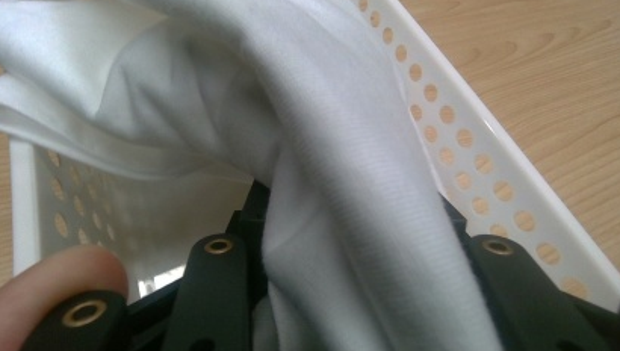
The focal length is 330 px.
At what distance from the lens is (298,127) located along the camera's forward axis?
2.71 inches

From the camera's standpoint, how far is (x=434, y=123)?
160 millimetres

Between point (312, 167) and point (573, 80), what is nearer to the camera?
point (312, 167)

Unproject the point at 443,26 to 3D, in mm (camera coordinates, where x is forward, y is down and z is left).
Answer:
(290, -132, -119)

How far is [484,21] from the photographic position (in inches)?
11.88

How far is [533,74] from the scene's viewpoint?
0.902 feet

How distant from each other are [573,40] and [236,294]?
1.277ft

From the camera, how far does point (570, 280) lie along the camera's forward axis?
0.119 metres

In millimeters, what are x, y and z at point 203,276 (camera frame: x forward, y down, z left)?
(68, 21, 22)

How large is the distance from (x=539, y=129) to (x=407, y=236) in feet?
0.807

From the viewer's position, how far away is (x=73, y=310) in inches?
2.36

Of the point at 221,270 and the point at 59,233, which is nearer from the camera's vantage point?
the point at 221,270

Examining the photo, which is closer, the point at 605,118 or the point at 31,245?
the point at 31,245

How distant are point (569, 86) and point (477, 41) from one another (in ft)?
0.276

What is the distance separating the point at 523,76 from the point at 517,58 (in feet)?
0.072

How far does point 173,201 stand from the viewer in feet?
0.585

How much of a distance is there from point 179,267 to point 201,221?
26 mm

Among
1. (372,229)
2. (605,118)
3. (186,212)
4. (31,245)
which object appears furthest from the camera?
(605,118)

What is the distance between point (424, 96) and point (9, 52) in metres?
0.160

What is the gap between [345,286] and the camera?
6.7cm

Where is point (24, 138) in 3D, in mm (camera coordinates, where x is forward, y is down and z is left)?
(90, -10, 79)

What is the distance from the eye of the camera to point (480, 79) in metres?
0.262

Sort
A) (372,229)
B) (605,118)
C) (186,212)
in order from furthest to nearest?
(605,118)
(186,212)
(372,229)
